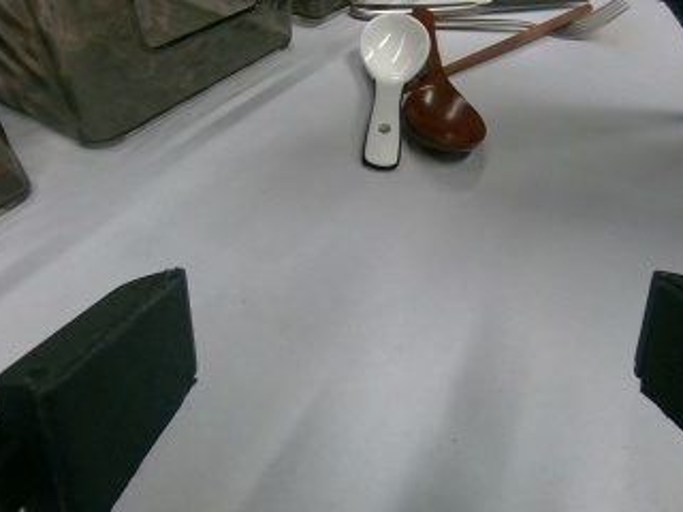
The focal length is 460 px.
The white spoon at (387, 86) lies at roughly 24.4cm from the camera.
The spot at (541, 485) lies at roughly 12.8cm from the camera.
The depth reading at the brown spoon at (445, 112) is 21.7cm.
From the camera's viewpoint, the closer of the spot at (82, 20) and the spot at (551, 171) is the spot at (82, 20).
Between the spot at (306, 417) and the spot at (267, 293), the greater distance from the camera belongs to the spot at (267, 293).
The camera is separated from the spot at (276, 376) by 14.4cm.
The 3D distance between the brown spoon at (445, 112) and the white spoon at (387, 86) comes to 4.2cm.
